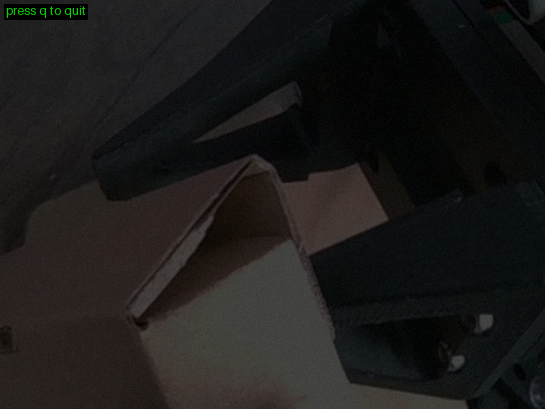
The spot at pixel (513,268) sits 0.12 meters from the camera.
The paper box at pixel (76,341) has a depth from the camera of 0.10 meters.
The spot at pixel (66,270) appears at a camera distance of 0.12 meters.
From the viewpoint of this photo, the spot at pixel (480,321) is 0.14 meters away.
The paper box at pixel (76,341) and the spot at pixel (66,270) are 0.03 meters apart.
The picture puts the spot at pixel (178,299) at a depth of 0.09 meters.
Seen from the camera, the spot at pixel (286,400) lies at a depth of 0.10 meters.
